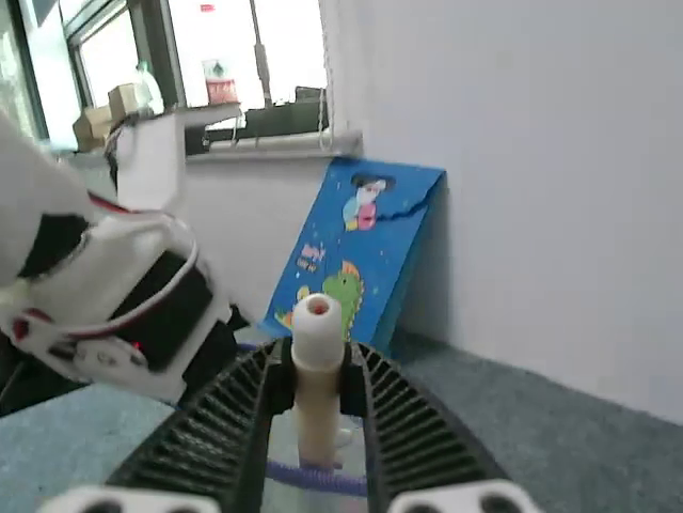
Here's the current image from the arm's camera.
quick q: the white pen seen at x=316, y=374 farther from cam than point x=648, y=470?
no
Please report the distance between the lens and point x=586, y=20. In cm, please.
The camera is 40.5 centimeters from point x=586, y=20.
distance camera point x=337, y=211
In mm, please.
Roughly 637 millimeters from the viewpoint.
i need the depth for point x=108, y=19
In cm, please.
It's roughly 169.4 centimeters from the lens.
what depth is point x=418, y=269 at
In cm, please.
Around 61.3 centimeters.
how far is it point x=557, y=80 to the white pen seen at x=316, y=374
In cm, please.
Roughly 41.4 centimeters.
